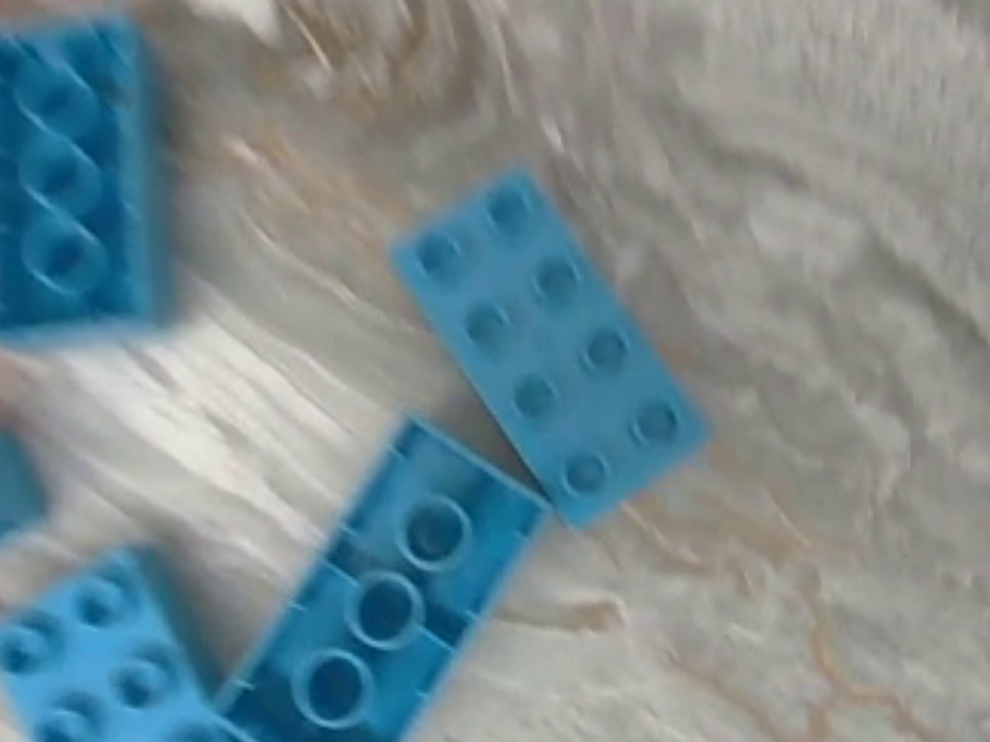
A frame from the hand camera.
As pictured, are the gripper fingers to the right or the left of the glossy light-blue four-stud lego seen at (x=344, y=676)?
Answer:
right
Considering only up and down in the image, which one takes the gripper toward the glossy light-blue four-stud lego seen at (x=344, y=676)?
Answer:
down
